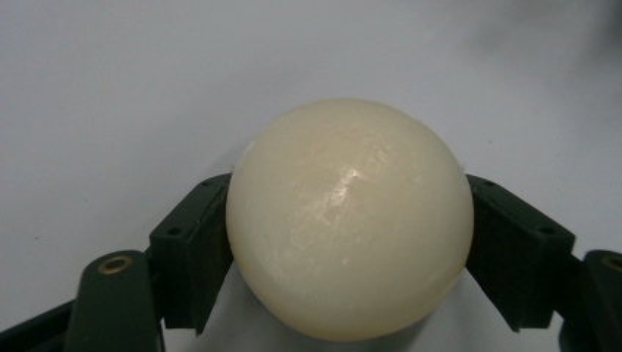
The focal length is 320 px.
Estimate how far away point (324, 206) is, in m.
0.071
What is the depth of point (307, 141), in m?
0.079
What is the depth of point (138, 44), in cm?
15.1
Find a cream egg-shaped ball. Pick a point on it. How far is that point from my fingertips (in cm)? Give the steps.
Where the fingertips would meet: pixel (338, 197), depth ~ 11.4 cm
Cream egg-shaped ball: pixel (351, 201), depth ~ 7.1 cm
Ahead = object depth - fingertip depth = 7.1 - 11.4 = -4.3 cm
Right of the fingertips ~ -0.1 cm
Down from the fingertips ~ -0.2 cm
Total distance = sqrt(ahead**2 + right**2 + down**2) = sqrt((-4.3)**2 + (-0.1)**2 + (-0.2)**2) = 4.3 cm
